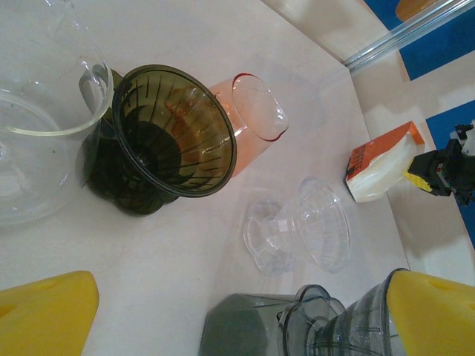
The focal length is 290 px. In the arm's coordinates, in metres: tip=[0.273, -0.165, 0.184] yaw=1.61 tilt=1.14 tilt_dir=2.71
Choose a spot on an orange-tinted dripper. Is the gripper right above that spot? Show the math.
Orange-tinted dripper: at (256, 111)
Spot straight below the gripper: (74, 312)
Error right in the picture ~ 0.098 m
Error up in the picture ~ 0.181 m
Picture right, in the arm's axes = (cos(yaw), sin(yaw)) = (cos(1.61), sin(1.61)) = (-0.039, 0.999)
Picture up, in the arm's axes = (-sin(yaw), cos(yaw)) = (-0.999, -0.039)
Move = error right * picture right + error up * picture up = 0.098 * (-0.039, 0.999) + 0.181 * (-0.999, -0.039) = (-0.185, 0.091) m
Target = tip + move = (0.273, -0.165) + (-0.185, 0.091) = (0.088, -0.074) m
Length of the move = sqrt((-0.185)**2 + 0.091**2) = 0.206 m
Lined up (within 0.02 m)? 0.206 >= 0.02, so no
